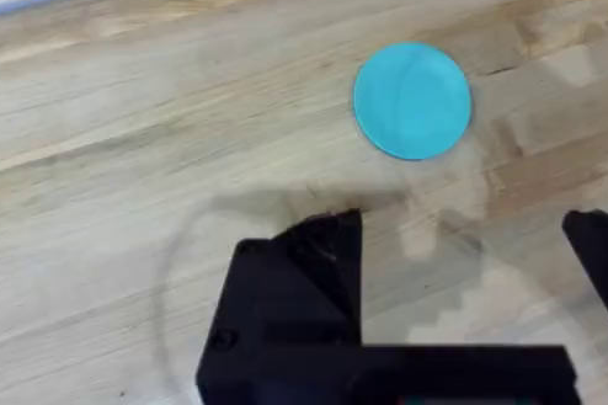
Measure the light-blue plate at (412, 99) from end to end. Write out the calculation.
Real size: about 11.6 cm
Edges: (412, 42), (412, 159)
Apparent size = 159 - 42 = 117 px
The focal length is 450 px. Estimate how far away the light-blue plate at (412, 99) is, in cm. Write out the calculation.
Distance = focal length * real size / apparent size = 450 * 11.6 / 117 = 44.6 cm
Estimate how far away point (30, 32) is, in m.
0.40
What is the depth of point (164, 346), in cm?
38.3
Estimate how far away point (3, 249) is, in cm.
37.5
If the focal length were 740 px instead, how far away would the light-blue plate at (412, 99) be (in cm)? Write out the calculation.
Distance = focal length * real size / apparent size = 740 * 11.6 / 117 = 73.4 cm
